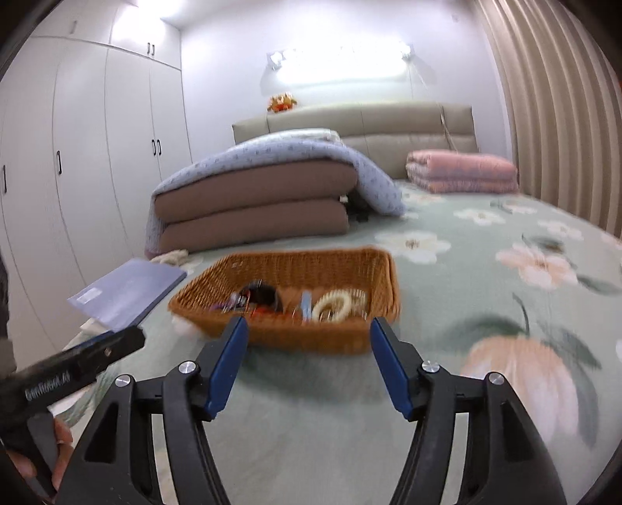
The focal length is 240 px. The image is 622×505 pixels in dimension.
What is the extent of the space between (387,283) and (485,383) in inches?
8.19

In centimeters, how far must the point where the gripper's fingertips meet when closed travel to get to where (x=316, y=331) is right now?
8.8

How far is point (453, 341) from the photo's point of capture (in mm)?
231

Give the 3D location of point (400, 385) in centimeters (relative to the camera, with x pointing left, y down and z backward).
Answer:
(-3.3, 4.7, -7.4)

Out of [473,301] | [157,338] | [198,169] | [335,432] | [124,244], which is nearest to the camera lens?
[335,432]

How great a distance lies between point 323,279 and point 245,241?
0.37 meters

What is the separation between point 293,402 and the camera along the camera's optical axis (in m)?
0.20

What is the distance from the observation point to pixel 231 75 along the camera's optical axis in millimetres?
1515

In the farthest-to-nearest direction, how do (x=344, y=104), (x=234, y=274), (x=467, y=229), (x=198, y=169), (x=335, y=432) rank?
(x=344, y=104) → (x=198, y=169) → (x=467, y=229) → (x=234, y=274) → (x=335, y=432)

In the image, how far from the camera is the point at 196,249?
68.1 cm

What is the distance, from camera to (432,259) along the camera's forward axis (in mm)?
429

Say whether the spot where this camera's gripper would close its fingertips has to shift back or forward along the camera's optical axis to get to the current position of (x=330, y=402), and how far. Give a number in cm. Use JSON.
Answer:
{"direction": "forward", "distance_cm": 6.7}

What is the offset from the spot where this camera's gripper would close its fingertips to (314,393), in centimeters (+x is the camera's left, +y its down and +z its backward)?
(-0.3, 9.6, -7.9)

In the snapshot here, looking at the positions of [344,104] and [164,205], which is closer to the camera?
[164,205]

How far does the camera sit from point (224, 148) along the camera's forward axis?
178.4cm

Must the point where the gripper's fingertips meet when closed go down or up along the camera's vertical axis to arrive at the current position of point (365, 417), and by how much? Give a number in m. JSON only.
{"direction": "down", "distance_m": 0.103}

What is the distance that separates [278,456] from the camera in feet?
0.48

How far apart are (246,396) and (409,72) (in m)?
2.20

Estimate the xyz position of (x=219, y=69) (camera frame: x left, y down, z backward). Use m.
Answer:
(0.800, -1.659, -1.489)

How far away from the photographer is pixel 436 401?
0.186 ft

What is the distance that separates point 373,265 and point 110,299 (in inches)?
19.89

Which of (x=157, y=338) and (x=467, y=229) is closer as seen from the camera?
(x=157, y=338)

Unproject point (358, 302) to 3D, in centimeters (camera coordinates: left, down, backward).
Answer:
(-6.0, 5.4, -29.4)

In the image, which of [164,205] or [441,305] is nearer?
[441,305]

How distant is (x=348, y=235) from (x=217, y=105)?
185.0 cm

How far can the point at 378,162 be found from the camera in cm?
152.7

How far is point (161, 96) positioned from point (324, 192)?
1791mm
